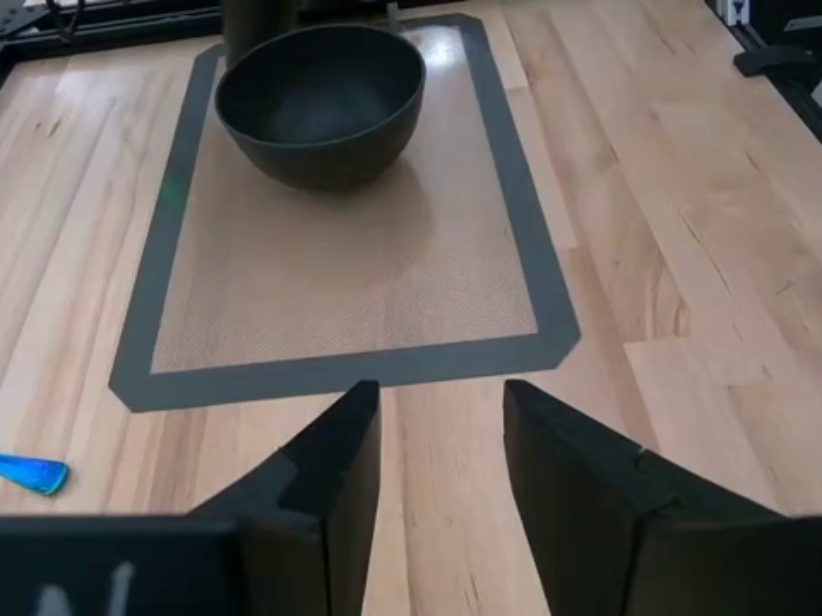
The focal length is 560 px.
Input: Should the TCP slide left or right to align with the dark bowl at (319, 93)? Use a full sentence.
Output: From the hand's current position, the dark bowl at (319, 93) is to the left.
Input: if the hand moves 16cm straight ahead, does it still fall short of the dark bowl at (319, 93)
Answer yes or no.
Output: Yes
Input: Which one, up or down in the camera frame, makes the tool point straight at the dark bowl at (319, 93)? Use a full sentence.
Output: In the camera picture, the jaws need to travel toward the dark bowl at (319, 93) by going up.
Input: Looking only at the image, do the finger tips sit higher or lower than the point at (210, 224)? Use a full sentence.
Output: The finger tips are lower in the image.
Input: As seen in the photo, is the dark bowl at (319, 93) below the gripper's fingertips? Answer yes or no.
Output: No.
